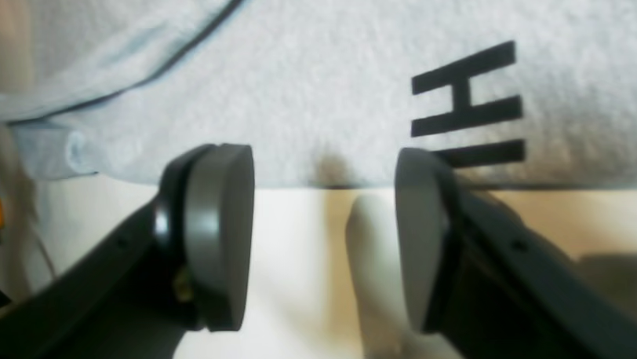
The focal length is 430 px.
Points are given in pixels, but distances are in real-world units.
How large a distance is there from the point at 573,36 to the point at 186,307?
0.120m

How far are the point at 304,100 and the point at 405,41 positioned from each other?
0.174ft

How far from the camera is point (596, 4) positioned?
114 millimetres

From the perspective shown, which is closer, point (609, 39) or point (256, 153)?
point (609, 39)

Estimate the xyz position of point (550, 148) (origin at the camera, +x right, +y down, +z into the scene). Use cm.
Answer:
(6.6, -0.9, 12.2)

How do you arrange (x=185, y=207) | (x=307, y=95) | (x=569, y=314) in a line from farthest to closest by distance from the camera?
(x=307, y=95) > (x=185, y=207) > (x=569, y=314)

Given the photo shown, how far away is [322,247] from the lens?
187mm

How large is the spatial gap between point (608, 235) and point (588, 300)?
0.061 m

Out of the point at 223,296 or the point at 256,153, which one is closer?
the point at 223,296

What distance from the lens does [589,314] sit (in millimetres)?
59

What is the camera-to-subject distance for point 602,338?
0.055 meters

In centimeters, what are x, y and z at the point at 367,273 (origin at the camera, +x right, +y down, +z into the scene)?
(2.0, 3.8, 17.0)

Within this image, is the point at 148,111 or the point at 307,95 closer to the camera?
the point at 307,95

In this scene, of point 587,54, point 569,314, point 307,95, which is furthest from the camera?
point 307,95

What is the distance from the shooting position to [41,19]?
44.5 centimetres

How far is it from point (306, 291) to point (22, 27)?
497 mm

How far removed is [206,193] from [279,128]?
12.3cm

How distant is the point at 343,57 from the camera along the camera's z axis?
175mm

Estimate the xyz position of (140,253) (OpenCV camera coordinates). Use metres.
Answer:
(-0.032, 0.013, 0.077)

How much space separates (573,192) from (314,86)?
0.358 feet

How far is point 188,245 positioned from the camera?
0.268 feet

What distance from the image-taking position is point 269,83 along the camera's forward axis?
20.7 centimetres

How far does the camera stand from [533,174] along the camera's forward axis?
0.411 feet
